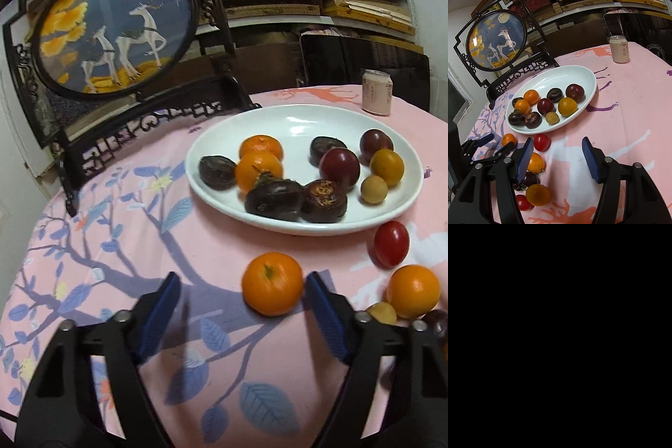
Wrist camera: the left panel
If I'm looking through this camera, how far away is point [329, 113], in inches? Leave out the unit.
9.9
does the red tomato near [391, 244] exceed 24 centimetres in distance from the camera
No.
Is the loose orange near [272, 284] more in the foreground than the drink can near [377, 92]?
Yes.
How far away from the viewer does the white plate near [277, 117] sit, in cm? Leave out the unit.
27.9
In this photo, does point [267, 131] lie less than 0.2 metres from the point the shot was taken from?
No.
